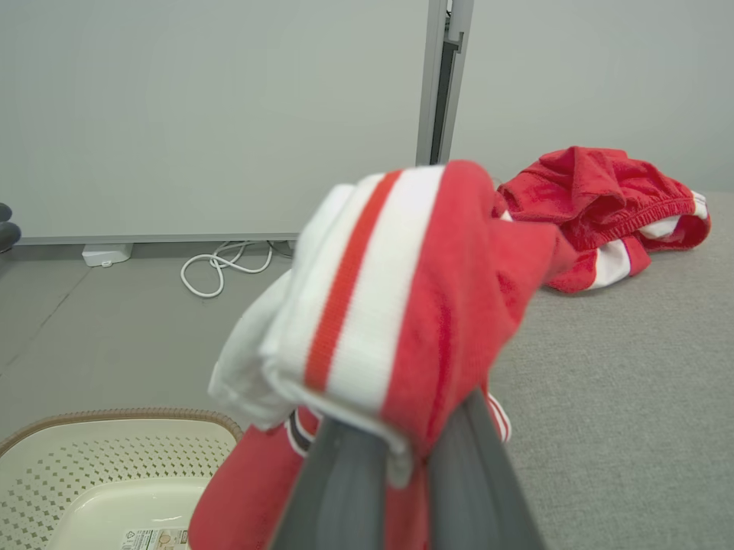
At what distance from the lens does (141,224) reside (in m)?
0.859

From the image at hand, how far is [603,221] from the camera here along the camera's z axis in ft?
0.960

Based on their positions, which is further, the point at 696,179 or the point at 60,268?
the point at 60,268

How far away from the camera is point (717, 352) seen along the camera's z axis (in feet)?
0.818

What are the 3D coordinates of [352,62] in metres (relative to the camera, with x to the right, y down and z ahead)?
(-0.025, -0.371, 0.650)

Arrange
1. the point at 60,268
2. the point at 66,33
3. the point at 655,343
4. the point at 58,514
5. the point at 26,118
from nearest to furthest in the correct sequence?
the point at 655,343 → the point at 58,514 → the point at 66,33 → the point at 26,118 → the point at 60,268

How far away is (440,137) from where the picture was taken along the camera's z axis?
0.741m

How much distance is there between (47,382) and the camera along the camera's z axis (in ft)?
2.235

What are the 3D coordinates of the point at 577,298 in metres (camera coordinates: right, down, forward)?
(0.178, 0.020, 0.299)

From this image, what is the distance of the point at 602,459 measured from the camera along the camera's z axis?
20.7 centimetres

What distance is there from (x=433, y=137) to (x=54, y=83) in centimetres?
67.4

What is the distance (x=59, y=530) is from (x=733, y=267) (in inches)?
32.88

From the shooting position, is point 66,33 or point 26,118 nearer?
point 66,33

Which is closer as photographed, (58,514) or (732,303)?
(732,303)

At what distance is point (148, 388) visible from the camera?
2.203 feet

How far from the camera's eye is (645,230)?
0.302 m

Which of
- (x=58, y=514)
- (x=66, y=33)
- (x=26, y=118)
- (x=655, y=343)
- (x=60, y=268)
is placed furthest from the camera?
(x=60, y=268)

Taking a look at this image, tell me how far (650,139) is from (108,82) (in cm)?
103.2

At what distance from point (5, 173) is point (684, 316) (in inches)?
43.99

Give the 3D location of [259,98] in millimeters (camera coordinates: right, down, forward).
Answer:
(-193, -318, 691)

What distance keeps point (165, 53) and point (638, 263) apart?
75.5 cm

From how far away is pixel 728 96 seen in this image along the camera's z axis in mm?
627

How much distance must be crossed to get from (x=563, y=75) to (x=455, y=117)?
8.25 inches
